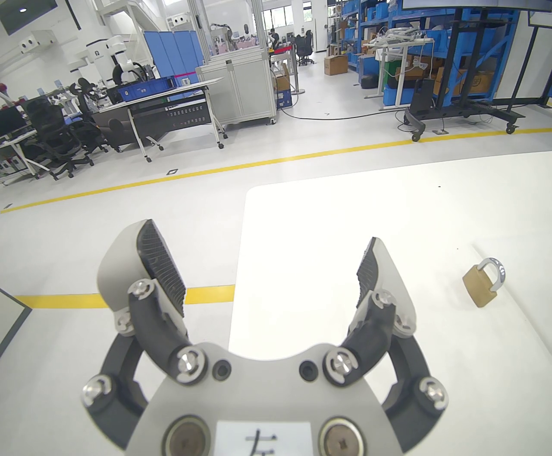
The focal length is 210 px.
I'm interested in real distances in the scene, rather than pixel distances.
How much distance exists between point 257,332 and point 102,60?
459.0 cm

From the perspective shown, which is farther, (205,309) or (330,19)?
(330,19)

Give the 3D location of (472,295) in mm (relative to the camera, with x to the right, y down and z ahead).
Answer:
(272, 88, 258)

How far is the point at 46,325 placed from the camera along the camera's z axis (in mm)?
1203

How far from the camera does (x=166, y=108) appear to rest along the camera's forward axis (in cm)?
269.4

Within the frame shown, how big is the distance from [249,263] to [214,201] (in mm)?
1582

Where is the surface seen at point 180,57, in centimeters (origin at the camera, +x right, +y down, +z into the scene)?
(-224.5, -434.2, 499.8)

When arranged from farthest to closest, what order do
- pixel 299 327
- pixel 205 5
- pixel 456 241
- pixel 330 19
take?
pixel 330 19 → pixel 205 5 → pixel 456 241 → pixel 299 327

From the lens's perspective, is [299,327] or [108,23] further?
[108,23]

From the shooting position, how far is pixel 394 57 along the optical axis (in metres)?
2.781

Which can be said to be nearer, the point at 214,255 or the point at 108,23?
the point at 214,255

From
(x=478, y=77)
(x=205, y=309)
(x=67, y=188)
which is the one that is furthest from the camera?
(x=67, y=188)

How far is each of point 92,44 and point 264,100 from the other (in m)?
2.753

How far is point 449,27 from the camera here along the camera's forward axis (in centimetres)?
218.3

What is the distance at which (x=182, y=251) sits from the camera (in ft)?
4.853

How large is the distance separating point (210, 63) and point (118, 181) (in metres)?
2.002

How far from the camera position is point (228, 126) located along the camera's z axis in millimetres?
3394

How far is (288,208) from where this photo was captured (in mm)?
448

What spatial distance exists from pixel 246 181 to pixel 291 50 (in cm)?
402.9

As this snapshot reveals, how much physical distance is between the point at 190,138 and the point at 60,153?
2098 mm

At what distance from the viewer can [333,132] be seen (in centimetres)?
255.2

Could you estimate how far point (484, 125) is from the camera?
6.747ft

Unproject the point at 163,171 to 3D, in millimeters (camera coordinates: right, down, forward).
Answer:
(-1301, -712, 2530)
